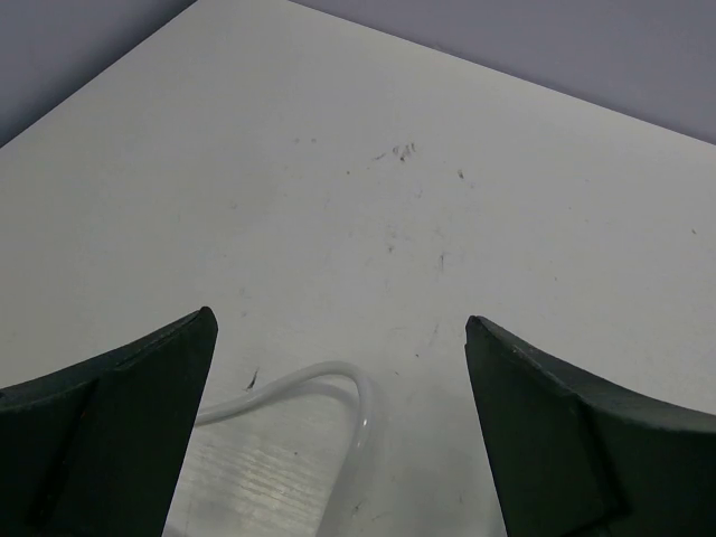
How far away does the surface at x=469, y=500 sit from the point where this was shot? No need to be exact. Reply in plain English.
The surface at x=469, y=500 appears at a camera distance of 0.21 meters.

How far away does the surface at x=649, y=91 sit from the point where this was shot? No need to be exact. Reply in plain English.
The surface at x=649, y=91 appears at a camera distance of 0.41 meters.

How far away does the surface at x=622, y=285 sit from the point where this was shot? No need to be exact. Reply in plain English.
The surface at x=622, y=285 appears at a camera distance of 0.31 meters.

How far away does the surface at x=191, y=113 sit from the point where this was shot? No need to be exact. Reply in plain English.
The surface at x=191, y=113 appears at a camera distance of 0.33 meters.

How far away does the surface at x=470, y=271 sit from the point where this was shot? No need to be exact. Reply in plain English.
The surface at x=470, y=271 appears at a camera distance of 0.29 meters.

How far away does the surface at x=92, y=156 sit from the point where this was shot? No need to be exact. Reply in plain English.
The surface at x=92, y=156 appears at a camera distance of 0.29 meters.

